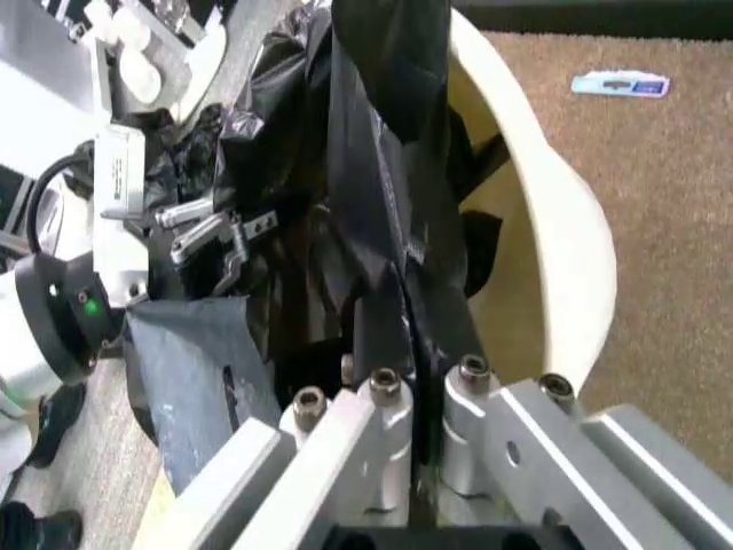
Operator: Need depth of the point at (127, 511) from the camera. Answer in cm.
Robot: 97.9 cm
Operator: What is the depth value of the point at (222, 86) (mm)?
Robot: 1081 mm
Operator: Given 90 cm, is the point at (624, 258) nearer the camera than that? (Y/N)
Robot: Y
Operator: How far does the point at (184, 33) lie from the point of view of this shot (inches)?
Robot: 42.2 in
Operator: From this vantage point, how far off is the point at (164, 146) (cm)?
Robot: 101.2 cm
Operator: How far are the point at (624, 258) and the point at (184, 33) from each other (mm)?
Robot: 1164 mm
